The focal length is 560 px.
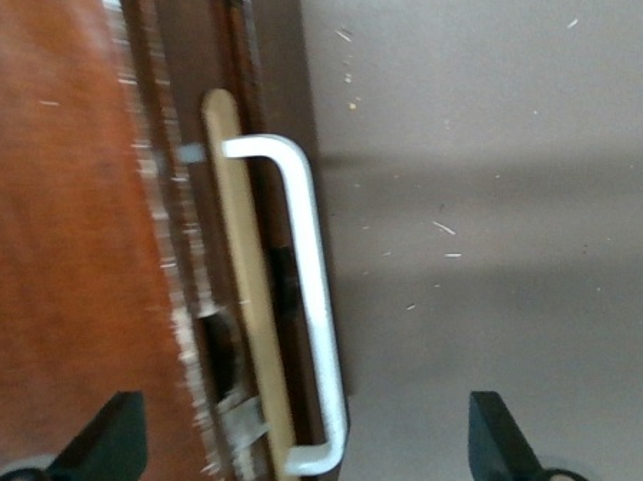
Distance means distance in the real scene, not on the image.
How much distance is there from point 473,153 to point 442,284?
0.10m

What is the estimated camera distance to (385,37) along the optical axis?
1.141 feet

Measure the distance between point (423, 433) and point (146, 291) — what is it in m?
0.31

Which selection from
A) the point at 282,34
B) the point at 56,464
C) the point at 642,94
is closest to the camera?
the point at 56,464

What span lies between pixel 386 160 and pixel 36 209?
23.5 cm

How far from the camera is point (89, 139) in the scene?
180 millimetres

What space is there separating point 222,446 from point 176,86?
5.35 inches

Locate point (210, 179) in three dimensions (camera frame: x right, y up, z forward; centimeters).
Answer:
(-4.2, 2.3, 20.8)

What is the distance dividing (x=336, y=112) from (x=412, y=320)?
161 millimetres

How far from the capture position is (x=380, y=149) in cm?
37.2

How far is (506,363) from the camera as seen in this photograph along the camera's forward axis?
407mm

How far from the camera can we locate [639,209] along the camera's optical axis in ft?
1.16

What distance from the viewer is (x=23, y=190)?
7.51 inches

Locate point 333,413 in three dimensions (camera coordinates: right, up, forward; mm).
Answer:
(6, -79, 258)

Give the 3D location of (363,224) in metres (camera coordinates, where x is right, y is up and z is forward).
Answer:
(0.030, 0.011, 0.391)

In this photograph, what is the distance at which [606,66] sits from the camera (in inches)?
12.97

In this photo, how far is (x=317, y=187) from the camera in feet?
1.27

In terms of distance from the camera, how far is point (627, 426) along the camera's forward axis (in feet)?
1.33

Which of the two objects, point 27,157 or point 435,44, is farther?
point 435,44

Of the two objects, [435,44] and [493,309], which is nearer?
[435,44]

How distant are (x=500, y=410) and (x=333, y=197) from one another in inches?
10.39

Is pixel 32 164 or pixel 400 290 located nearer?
pixel 32 164

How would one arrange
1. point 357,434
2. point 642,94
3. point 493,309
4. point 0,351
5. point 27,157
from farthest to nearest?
point 357,434, point 493,309, point 642,94, point 0,351, point 27,157
